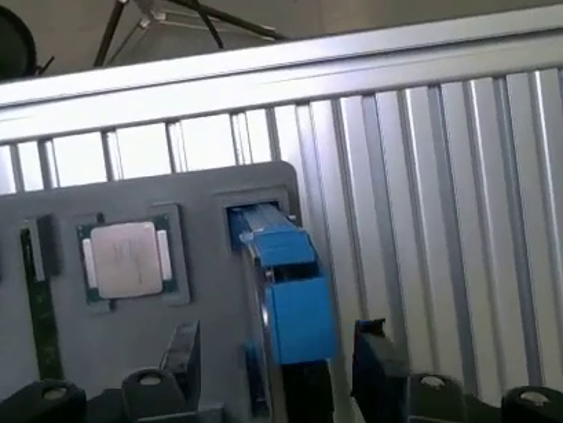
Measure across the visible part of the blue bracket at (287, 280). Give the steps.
Physical size ~ 2.1 cm
Edges: (264, 290), (321, 268)
Apparent size = sqrt((321 - 264)**2 + (290 - 268)**2) = 61 px
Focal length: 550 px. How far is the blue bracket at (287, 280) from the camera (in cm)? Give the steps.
Depth = focal length * physical size / apparent size = 550 * 2.1 / 61 = 18.9 cm
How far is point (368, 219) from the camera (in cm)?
33.5
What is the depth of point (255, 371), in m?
0.319
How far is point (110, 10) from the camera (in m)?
1.122
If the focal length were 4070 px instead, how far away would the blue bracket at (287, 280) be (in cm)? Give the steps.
Depth = focal length * physical size / apparent size = 4070 * 2.1 / 61 = 140.1 cm
